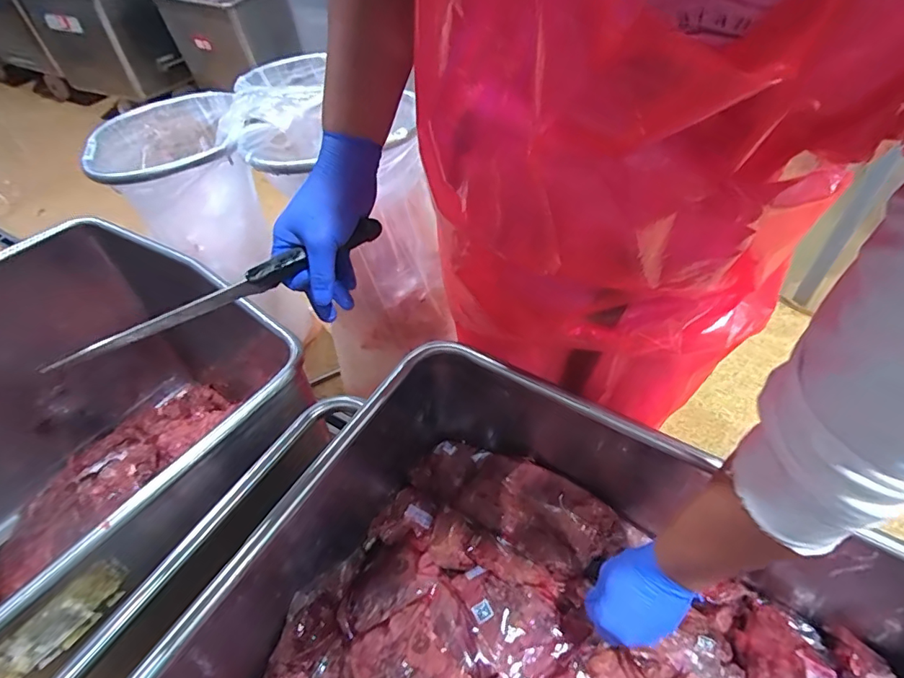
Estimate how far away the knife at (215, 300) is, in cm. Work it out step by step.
Edge pixels: (50, 371), (369, 219)
Physical span across the line of sight ≈ 32.4 cm
Span in pixels = √((369 - 50)² + (371 - 219)²) = 353 px
Focal length ≈ 490 px
Depth = focal length · physical span / span in pixels = 490 · 32.4 / 353 = 45.0 cm
